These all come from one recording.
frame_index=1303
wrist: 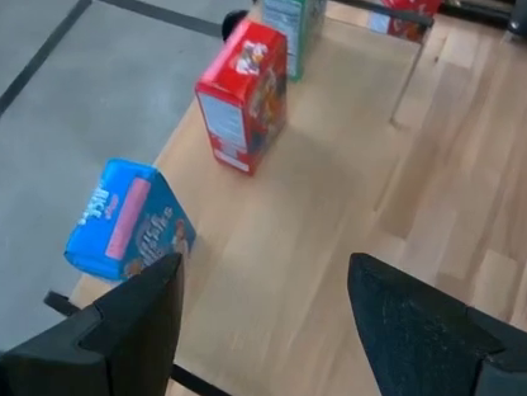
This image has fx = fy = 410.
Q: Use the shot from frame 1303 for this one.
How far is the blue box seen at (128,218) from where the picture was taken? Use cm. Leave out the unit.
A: 25.2
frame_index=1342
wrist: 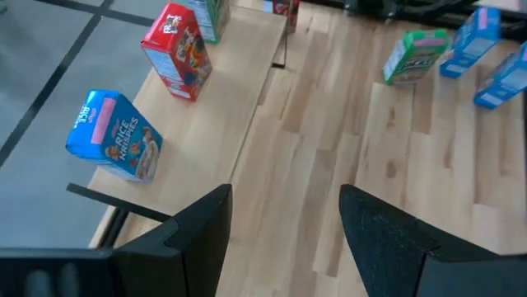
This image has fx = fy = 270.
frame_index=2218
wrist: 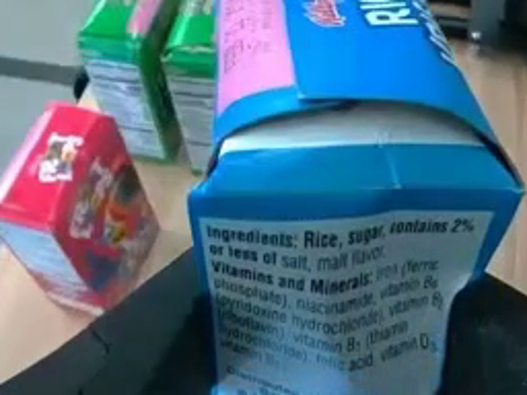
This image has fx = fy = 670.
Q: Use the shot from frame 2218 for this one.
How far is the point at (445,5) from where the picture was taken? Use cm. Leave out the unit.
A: 73.5
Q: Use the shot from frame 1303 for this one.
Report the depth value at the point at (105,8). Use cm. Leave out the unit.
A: 186.6
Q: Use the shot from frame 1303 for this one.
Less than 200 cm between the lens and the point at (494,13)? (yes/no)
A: Yes.
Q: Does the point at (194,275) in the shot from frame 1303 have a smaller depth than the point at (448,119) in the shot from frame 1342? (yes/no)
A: Yes.
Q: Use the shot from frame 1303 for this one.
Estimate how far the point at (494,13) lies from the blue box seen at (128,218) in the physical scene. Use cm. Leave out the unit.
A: 64.3
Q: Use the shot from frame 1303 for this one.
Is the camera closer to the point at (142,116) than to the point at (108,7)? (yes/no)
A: Yes.
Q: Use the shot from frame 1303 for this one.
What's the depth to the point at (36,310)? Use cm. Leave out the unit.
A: 132.5
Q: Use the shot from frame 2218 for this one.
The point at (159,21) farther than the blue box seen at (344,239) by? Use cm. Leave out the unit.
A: 31.3
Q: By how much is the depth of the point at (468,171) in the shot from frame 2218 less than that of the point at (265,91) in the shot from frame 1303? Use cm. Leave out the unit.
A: 24.6
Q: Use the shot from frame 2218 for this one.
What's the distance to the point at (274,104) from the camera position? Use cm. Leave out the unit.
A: 8.0
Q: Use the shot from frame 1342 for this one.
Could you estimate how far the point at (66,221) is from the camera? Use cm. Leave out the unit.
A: 133.5
